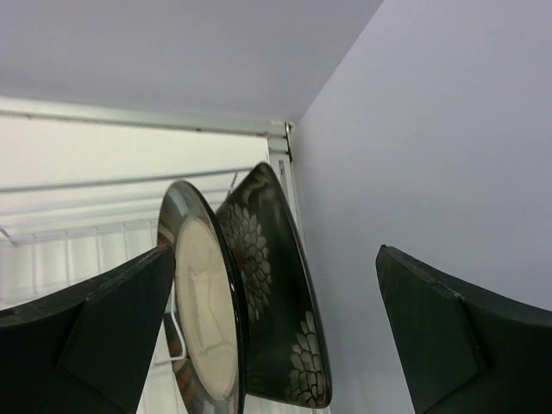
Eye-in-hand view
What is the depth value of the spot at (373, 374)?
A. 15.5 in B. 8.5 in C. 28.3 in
A. 15.5 in
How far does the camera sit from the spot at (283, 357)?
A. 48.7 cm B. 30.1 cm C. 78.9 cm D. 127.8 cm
B. 30.1 cm
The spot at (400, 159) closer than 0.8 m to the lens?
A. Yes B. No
A. Yes
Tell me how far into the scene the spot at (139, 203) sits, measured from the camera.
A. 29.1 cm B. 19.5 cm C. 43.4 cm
C. 43.4 cm
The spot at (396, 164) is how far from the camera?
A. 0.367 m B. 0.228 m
A. 0.367 m
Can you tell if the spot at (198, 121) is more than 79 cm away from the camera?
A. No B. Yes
A. No
